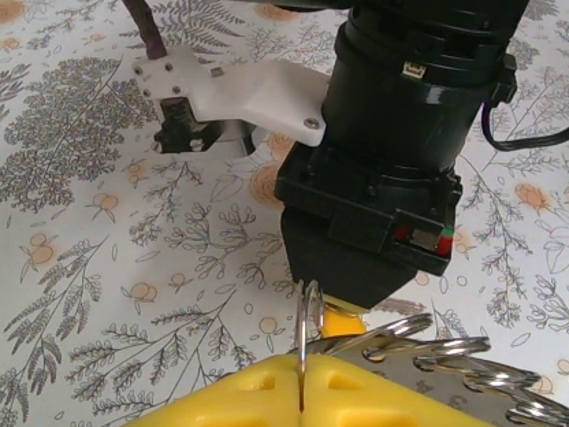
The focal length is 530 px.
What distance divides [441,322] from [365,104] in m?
0.15

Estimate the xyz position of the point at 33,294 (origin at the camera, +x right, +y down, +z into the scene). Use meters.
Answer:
(-0.129, 0.042, 0.277)

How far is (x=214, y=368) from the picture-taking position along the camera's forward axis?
10.14 inches

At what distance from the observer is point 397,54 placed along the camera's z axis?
163 mm

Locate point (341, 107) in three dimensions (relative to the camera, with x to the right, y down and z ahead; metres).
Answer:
(0.020, -0.037, 0.184)

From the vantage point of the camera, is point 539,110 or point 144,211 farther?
point 539,110

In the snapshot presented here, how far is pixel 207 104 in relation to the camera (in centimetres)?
19.7

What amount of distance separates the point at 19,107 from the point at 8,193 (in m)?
0.08

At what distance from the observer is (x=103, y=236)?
0.30 meters

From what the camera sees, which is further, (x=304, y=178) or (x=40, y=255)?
(x=40, y=255)

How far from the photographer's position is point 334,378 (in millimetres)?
83

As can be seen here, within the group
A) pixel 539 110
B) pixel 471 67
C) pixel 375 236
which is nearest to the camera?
pixel 471 67

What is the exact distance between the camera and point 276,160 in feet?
1.15

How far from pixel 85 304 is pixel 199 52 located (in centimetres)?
23.2

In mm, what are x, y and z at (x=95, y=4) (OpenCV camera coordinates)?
(-167, -184, 461)

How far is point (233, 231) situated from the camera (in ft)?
1.02

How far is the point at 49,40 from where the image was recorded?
1.388 feet

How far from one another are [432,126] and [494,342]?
0.15 meters

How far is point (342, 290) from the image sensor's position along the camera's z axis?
232 mm

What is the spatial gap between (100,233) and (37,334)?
6.5 cm

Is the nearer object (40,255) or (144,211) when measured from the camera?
(40,255)

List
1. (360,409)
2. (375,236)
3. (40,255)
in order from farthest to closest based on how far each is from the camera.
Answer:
(40,255), (375,236), (360,409)

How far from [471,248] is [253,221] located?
0.422 feet
